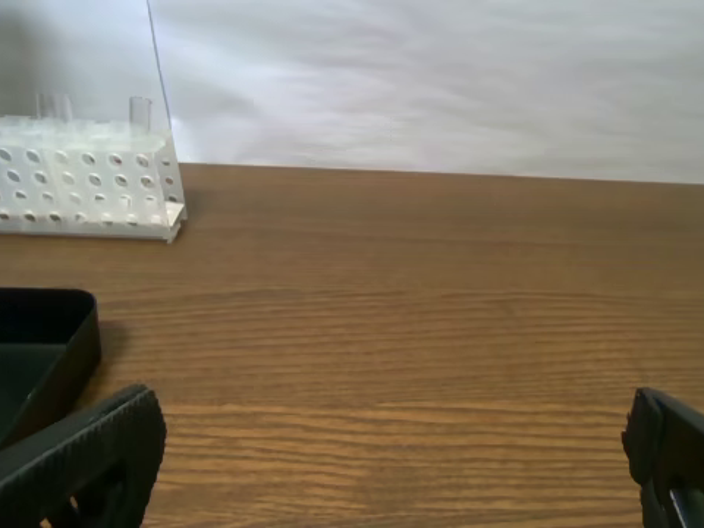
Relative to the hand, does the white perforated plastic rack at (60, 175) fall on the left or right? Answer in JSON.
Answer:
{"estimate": "left"}
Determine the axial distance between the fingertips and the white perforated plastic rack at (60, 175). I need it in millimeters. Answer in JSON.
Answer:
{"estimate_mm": 296}
